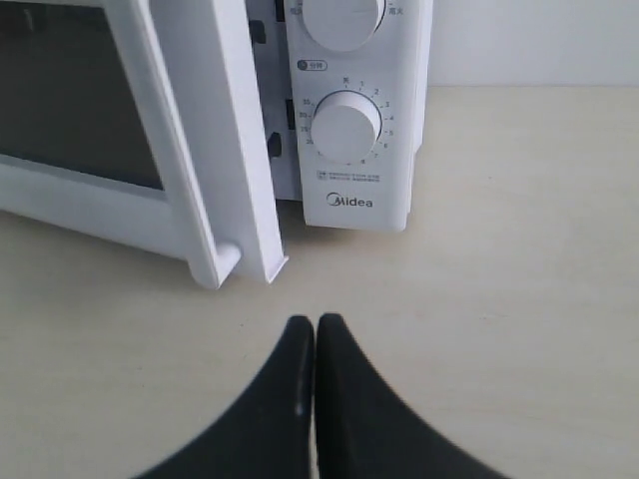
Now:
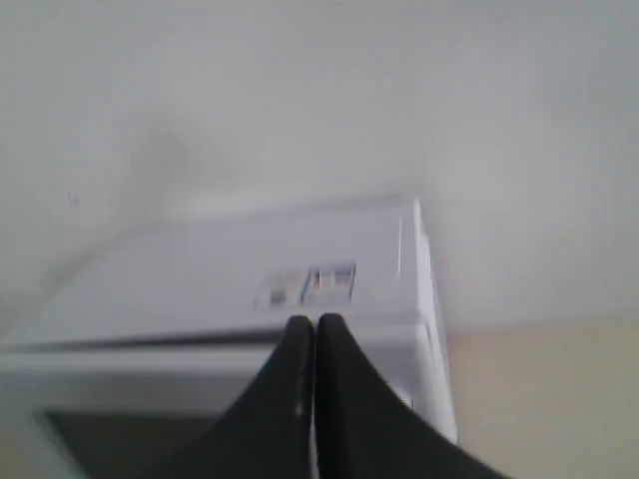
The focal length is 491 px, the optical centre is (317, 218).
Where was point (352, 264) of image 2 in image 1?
out of view
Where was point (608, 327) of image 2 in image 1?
[614, 74]
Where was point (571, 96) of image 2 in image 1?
out of view
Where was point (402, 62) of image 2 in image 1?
out of view
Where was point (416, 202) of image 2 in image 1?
out of view
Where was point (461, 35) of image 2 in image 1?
out of view
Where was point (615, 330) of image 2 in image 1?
[621, 77]
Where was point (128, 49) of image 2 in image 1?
out of view
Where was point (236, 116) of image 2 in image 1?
out of view
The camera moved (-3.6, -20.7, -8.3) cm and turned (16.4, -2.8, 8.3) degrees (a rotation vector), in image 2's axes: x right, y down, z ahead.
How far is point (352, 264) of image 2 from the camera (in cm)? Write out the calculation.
Match in image 1: out of view, so can't triangulate
Depth by eye ≈ 50.1 cm
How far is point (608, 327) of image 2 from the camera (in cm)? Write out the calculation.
Match in image 1: (614, 74)
Lens distortion: small
Corrected for the turn = (614, 74) rotated by (-16.4, 2.8, -8.3) degrees = (617, 174)
Disparity in y = 174 − 327 = -153 px
Pixels from centre = 174 − 218 = -44 px
Depth = (focal length × move down − pixels from centre × move ahead) / disparity = (491 × (-20.7) − (-44) × (-8.3)) / (-153) = (-10163.7 − 365.2) / (-153) = -10528.9 / (-153) = 68.8 cm
